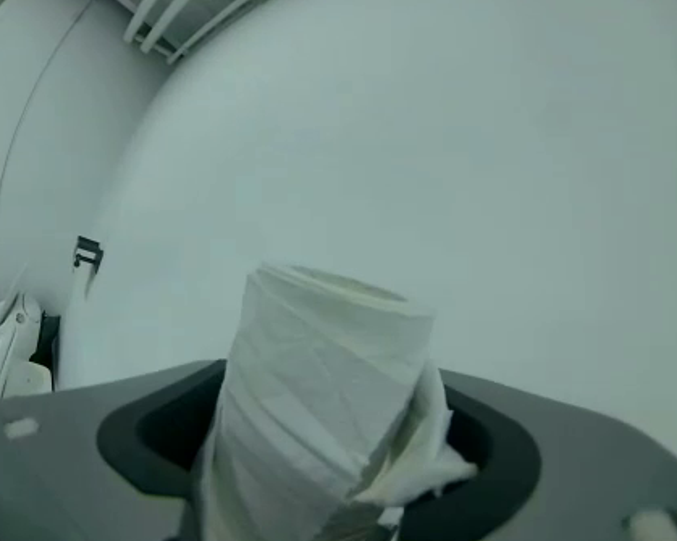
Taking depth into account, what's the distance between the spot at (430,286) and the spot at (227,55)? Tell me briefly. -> Somewhere around 114 centimetres.
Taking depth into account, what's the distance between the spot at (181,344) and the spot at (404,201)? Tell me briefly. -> Somewhere around 37 centimetres.
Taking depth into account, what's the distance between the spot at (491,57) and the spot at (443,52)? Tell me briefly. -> Somewhere around 7 centimetres.
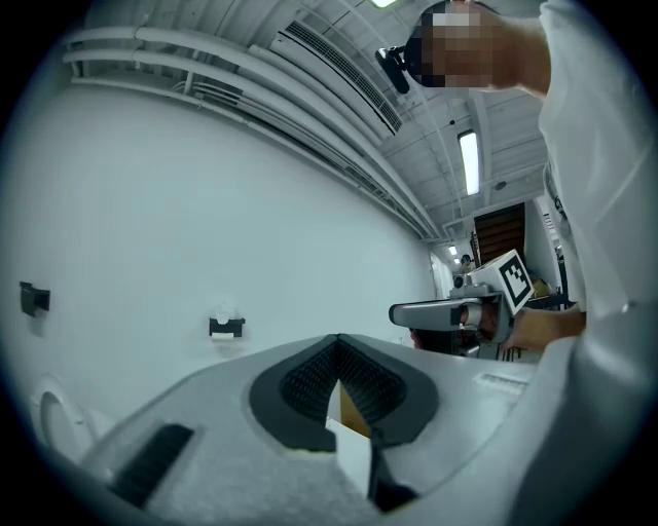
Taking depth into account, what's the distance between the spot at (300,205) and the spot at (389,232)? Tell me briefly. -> Somewhere around 162 centimetres.
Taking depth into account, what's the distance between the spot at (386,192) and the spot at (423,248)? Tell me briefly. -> Somewhere around 239 centimetres.
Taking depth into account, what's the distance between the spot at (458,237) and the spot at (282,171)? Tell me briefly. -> Somewhere around 468 centimetres.
